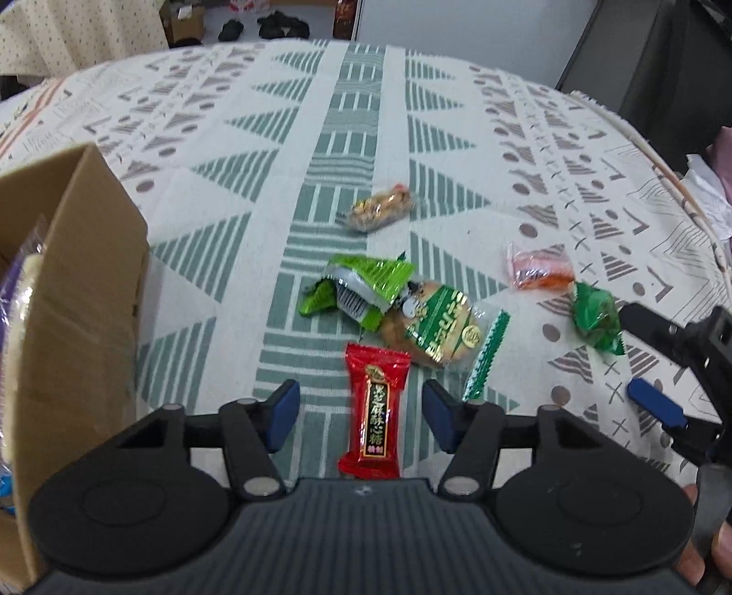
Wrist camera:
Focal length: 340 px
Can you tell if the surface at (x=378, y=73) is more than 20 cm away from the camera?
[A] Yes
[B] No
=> A
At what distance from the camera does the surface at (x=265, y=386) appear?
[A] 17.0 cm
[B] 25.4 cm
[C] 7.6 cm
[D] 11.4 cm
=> A
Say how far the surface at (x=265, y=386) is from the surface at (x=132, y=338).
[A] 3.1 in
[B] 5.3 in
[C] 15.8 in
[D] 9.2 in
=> A
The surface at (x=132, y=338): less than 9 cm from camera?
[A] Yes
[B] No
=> B
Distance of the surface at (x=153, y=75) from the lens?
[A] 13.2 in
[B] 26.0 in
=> A
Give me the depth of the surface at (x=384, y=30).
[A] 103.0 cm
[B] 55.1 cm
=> A
